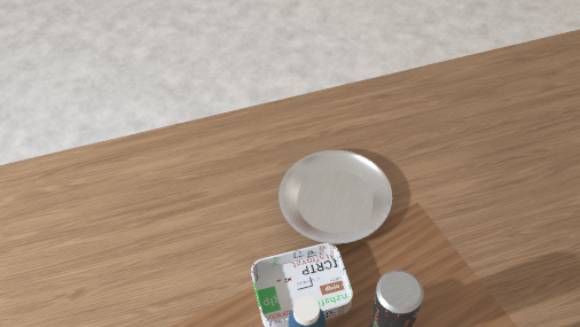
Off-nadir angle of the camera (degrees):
38°
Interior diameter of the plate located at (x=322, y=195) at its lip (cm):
16 centimeters
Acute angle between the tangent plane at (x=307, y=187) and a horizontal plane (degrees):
1°
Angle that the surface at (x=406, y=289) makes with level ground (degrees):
0°
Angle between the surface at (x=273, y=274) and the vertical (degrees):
90°
